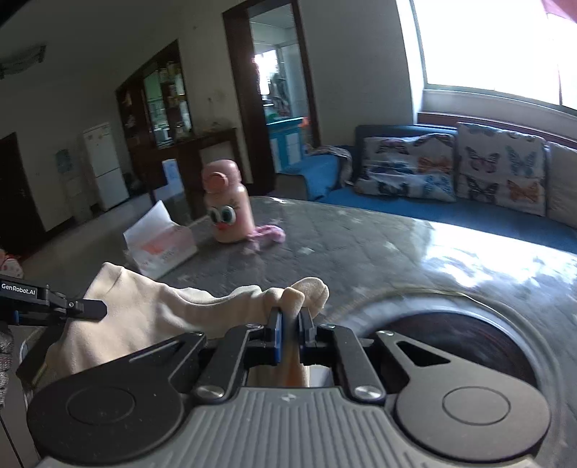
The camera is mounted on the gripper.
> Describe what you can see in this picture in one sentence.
A black two-fingered gripper is at a cream cloth on a dark, shiny table holding a pink bottle and a tissue pack, with a blue sofa and patterned cushions by a bright window behind.
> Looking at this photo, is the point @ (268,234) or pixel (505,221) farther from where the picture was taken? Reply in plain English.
Looks like pixel (505,221).
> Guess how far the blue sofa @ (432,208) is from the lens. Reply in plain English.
It's 122.0 centimetres away.
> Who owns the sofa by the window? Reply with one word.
Unknown
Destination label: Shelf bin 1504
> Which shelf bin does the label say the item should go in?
Shelf bin 1504
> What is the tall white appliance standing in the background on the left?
A fridge
